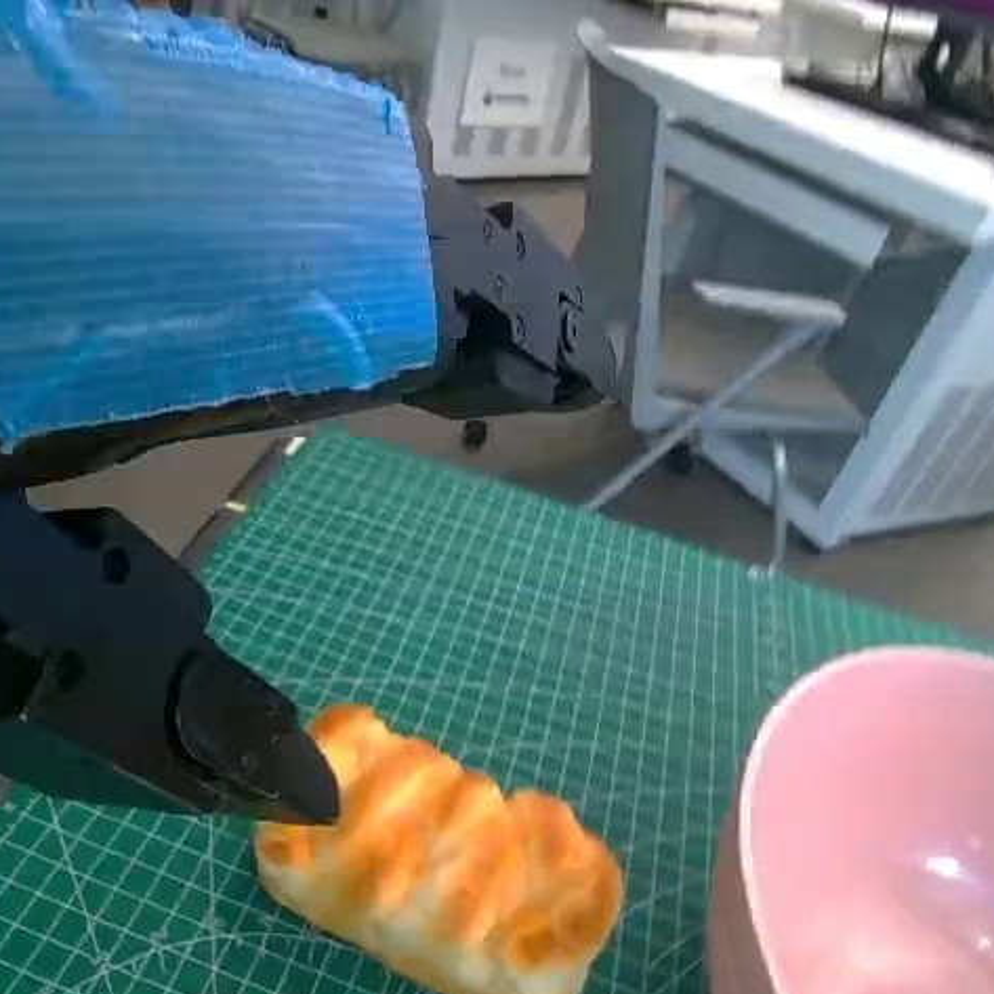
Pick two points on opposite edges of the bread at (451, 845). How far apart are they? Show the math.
True size ≈ 5.9 cm
Opposite edges: (391, 967), (486, 777)
Apparent size = √((486 - 391)² + (967 - 777)²) = 212 px
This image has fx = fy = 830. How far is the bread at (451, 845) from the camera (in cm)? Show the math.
Depth = focal length × true size / apparent size = 830 × 5.9 / 212 = 23.1 cm
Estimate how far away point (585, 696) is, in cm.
34.5
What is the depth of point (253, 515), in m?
0.390
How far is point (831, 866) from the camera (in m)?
0.275
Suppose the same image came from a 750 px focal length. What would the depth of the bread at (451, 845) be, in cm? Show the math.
Depth = focal length × true size / apparent size = 750 × 5.9 / 212 = 20.9 cm
